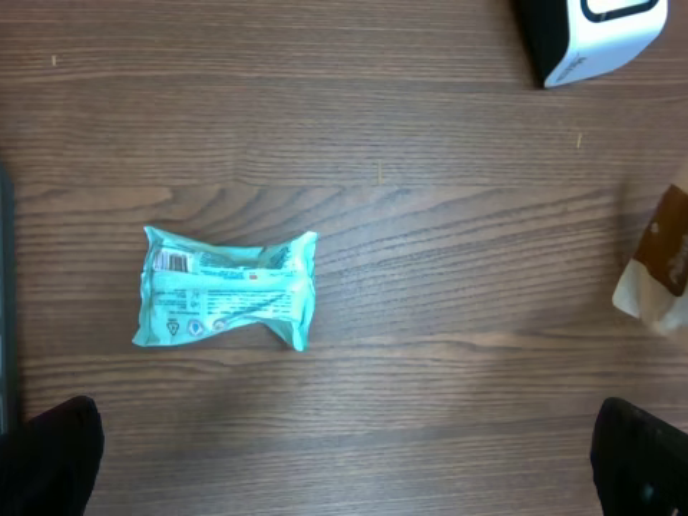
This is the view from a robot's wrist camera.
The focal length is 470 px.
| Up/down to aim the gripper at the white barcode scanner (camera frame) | up |
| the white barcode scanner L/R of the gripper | right |
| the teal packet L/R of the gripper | left |
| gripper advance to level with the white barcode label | 21.8 centimeters |
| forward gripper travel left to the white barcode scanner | 31.6 centimeters |
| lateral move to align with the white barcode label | left: 11.7 centimeters |
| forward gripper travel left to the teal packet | 20.7 centimeters |
